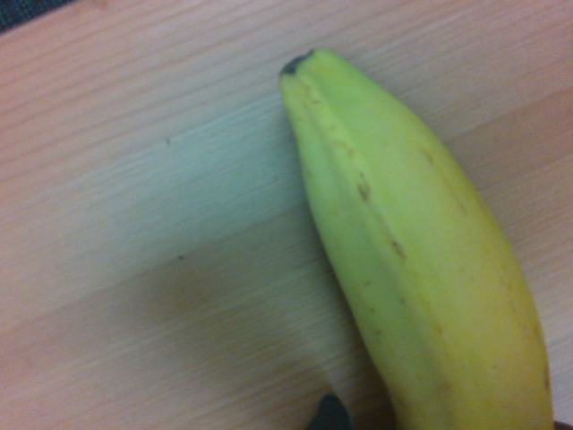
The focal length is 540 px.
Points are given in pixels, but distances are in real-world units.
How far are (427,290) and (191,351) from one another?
6.3 centimetres

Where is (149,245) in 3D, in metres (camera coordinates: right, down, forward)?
(-0.033, 0.007, 0.131)

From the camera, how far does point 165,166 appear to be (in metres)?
0.130

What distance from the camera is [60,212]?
13.0 cm

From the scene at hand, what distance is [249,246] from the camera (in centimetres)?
13.2

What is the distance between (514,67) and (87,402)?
5.13 inches

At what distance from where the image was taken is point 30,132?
127 mm

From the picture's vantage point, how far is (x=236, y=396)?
0.135 m

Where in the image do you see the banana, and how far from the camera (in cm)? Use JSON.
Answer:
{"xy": [422, 268], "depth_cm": 10.1}

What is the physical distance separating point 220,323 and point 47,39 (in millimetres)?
77

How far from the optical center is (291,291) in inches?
5.24

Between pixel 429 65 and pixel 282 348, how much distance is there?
0.077m

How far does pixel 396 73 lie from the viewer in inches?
5.06

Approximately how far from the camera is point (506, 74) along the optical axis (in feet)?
0.422

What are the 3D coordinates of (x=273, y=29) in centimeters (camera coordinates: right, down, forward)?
(-0.3, -4.3, 12.5)
